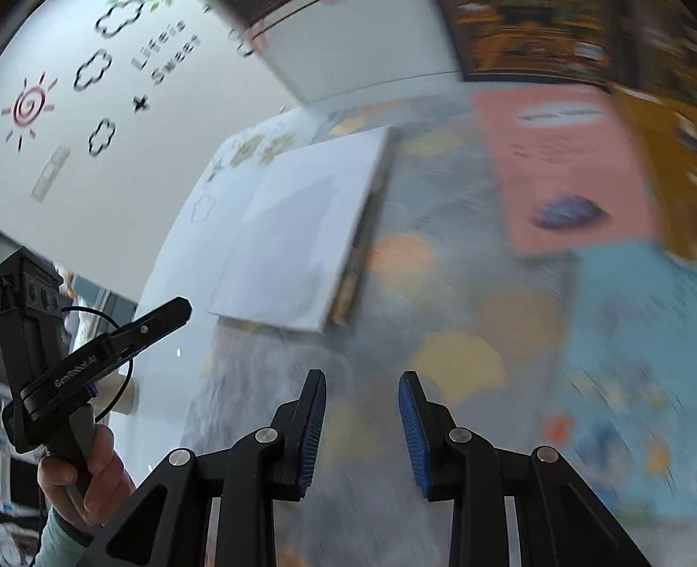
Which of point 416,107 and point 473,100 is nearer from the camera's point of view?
point 473,100

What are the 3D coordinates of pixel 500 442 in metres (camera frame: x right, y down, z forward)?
(0.085, 0.088, 0.130)

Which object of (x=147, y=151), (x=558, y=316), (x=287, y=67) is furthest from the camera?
(x=147, y=151)

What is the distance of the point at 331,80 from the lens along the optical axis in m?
0.397

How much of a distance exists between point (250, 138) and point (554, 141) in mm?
538

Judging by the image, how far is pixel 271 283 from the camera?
0.883 ft

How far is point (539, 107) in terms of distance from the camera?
20.7 centimetres

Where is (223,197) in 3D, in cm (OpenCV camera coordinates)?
(-21.3, -14.8, 45.2)

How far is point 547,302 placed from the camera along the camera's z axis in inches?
5.79

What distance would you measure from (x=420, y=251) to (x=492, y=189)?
0.255ft

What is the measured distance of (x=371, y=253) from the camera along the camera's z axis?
0.230 metres

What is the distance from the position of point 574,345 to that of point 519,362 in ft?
0.118

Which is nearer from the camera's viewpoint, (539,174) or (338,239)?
(539,174)

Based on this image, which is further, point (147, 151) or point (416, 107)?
point (147, 151)

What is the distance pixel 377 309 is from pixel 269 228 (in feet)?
0.551

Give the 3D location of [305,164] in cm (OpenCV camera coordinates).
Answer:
(-5.3, -14.4, 33.2)

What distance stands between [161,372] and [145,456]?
13.6 centimetres

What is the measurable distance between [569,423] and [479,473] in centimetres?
10.7

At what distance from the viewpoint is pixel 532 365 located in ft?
0.455

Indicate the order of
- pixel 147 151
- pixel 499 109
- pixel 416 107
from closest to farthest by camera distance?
pixel 499 109 < pixel 416 107 < pixel 147 151

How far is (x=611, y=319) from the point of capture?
0.384 feet

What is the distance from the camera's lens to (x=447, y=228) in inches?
8.09

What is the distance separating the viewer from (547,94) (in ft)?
0.688
